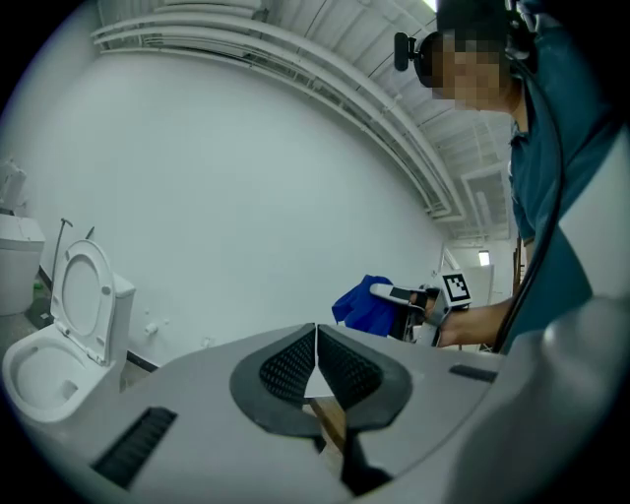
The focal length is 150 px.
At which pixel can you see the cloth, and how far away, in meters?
[363,303], 0.267 meters

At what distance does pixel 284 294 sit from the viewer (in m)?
0.94

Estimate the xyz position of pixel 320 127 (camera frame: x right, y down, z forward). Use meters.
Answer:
(0.062, -1.132, 1.120)

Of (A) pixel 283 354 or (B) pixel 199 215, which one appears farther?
(B) pixel 199 215

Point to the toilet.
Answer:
(69, 324)

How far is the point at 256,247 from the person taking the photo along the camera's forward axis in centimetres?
88.6

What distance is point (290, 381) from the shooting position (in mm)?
75

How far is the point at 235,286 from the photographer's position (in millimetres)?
825

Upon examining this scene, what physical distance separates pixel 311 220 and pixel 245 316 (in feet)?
2.56

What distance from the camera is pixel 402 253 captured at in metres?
1.49

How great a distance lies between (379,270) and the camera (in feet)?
4.33

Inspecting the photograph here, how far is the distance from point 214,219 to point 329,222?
2.572 feet

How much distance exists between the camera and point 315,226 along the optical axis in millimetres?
1054

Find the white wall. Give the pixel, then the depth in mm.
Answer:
(217,198), 792 mm

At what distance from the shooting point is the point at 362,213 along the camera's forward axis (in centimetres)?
126.1

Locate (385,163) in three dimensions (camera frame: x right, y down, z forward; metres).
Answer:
(0.825, -1.012, 1.468)

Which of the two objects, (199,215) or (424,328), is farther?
(199,215)

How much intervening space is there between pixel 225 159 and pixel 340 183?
88.1 centimetres

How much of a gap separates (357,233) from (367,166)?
736mm
